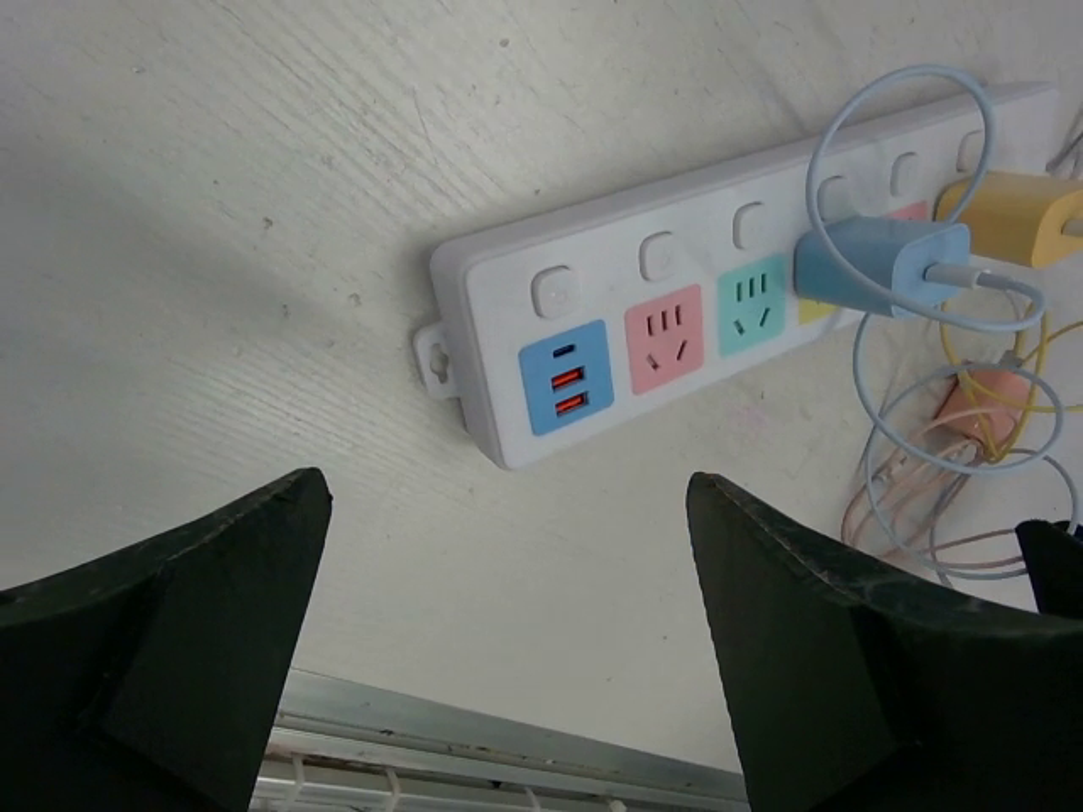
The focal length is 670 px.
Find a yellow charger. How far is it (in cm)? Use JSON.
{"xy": [1024, 219], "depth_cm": 25.7}
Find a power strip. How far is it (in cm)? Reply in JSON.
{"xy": [603, 308], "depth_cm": 22.4}
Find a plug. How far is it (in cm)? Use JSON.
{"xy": [911, 257], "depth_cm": 22.4}
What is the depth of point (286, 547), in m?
0.126
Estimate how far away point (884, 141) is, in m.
0.257
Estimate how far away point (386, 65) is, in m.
0.194
